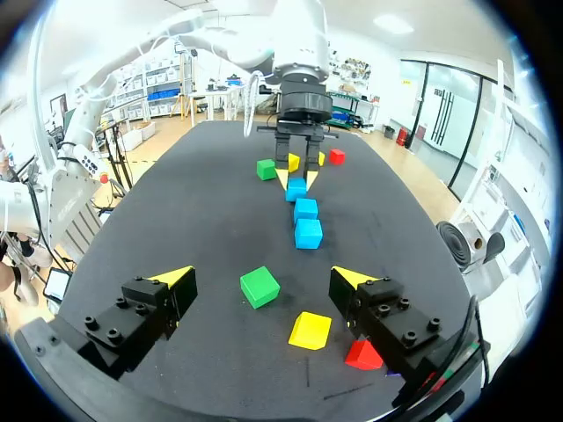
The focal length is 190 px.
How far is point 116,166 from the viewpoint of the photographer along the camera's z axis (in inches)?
45.52

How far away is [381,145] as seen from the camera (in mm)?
3158

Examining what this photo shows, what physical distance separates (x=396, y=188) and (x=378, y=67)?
504.3 cm

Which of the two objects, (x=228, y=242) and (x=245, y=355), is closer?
(x=245, y=355)

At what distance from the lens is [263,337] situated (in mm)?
152

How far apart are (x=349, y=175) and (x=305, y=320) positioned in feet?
1.21

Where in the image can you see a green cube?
(259, 287)

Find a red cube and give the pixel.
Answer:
(362, 354)

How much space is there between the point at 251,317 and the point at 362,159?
52.5 centimetres

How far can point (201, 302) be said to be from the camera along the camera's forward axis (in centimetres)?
17.5

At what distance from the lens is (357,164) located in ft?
1.55

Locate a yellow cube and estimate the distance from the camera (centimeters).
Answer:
(310, 331), 13.4 centimeters

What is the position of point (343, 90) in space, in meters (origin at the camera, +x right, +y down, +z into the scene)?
(1.849, -2.805, 3.714)

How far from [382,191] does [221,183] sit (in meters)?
0.36

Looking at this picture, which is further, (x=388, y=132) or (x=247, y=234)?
(x=388, y=132)

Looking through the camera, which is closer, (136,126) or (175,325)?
(175,325)

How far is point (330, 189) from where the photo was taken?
36.5 centimetres

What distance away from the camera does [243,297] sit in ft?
0.61

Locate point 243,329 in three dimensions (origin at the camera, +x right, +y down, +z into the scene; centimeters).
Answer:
(-2.6, 12.8, 15.7)

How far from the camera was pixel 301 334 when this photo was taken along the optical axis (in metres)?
0.13
